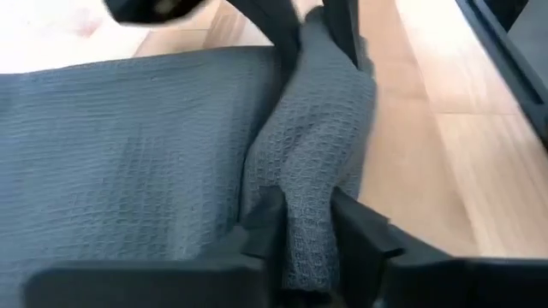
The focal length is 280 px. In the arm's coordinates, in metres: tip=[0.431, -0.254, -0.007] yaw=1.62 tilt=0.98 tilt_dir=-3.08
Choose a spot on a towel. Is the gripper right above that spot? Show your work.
Towel: pixel (128, 162)
Spot straight below the gripper: (302, 205)
Error right in the picture ≈ -0.080 m
Error up in the picture ≈ 0.025 m
Picture right, in the arm's axes = (cos(yaw), sin(yaw)) = (cos(1.62), sin(1.62)) = (-0.049, 0.999)
Picture up, in the arm's axes = (-sin(yaw), cos(yaw)) = (-0.999, -0.049)
Move = error right × picture right + error up × picture up = -0.080 × (-0.049, 0.999) + 0.025 × (-0.999, -0.049) = (-0.021, -0.081) m
New position = tip + move = (0.431, -0.254) + (-0.021, -0.081) = (0.410, -0.335) m
Length of the move = √((-0.021)² + (-0.081)²) = 0.084 m
Lined up (within 0.02 m)? 0.084 ≥ 0.02, so no
